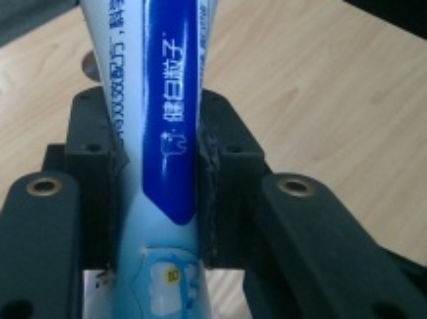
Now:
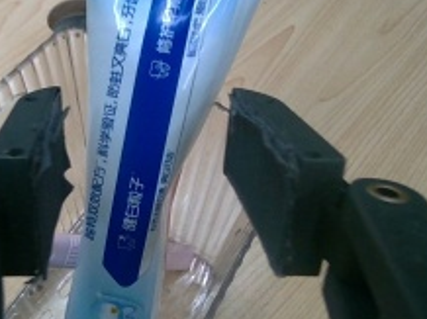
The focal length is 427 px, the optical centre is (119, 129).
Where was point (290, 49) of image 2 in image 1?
[293, 110]
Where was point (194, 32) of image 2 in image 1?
hidden
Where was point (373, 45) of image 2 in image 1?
[365, 112]
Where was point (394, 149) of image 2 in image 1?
[375, 208]
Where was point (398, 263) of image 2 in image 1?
on the gripper
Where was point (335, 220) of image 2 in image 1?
on the gripper
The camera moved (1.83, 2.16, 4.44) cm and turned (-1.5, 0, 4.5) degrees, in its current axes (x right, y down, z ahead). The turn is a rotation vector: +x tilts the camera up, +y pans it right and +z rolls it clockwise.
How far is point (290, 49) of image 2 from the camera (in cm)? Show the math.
In image 1: (293, 110)
Lens distortion: small
Without the rotation = (293, 110) rotated by (1.5, 0, -4.5) degrees = (291, 85)
Shift in y = 85 - 49 = 36 px
Pixels from centre = 85 - 129 = -44 px
Depth = (focal length * move down - pixels from centre * move ahead) / shift = (427 * 2.16 - (-44) * 4.44) / 36 = (922.32 - (-195.36)) / 36 = 1117.68 / 36 = 31.0 cm
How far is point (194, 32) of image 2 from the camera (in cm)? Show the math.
In image 1: hidden, so can't triangulate
Estimated depth: about 9.2 cm
